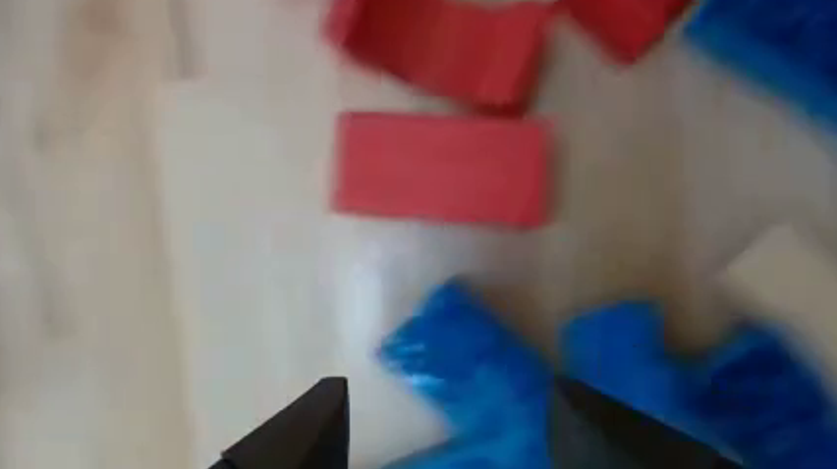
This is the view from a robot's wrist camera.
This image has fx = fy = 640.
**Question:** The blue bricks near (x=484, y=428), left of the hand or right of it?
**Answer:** The answer is right.

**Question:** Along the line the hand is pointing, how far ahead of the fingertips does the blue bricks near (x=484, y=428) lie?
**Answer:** 2.9 inches along the approach axis.

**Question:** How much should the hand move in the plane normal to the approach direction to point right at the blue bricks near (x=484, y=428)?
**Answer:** Shift 0.8 inches to the right and 1.9 inches down.

